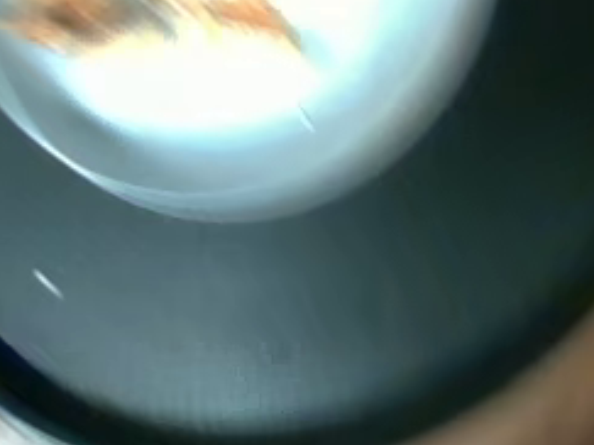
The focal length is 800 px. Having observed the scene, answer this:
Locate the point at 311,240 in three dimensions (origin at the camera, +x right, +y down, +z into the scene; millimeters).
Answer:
(5, 7, 337)

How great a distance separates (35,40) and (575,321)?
0.294 meters

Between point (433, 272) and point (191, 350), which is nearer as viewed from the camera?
point (191, 350)

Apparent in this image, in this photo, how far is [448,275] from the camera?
37.4 centimetres

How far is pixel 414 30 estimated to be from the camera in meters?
0.307

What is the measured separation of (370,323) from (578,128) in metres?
0.129

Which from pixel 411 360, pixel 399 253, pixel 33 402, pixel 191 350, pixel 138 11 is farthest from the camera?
pixel 411 360

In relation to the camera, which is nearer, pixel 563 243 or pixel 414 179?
pixel 414 179

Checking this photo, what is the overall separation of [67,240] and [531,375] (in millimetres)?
242

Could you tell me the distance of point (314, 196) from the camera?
32.9 centimetres

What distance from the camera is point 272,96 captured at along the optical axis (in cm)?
29.4

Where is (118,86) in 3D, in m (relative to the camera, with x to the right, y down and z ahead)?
(-0.062, -0.047, 0.267)

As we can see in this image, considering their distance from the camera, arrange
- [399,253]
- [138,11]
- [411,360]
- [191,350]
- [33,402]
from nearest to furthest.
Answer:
1. [138,11]
2. [33,402]
3. [191,350]
4. [399,253]
5. [411,360]

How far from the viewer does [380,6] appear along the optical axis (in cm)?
29.9

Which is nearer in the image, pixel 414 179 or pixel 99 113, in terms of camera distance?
pixel 99 113

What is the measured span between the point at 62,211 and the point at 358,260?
13.0cm

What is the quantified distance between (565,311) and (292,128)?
0.185m

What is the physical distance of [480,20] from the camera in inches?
12.79

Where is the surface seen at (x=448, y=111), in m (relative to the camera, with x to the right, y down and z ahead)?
(0.063, -0.047, 0.337)

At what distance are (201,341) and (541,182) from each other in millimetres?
170

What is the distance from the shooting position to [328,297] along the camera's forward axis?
35.3 centimetres

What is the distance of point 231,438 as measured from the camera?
14.31 inches

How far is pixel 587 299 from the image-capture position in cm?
40.8
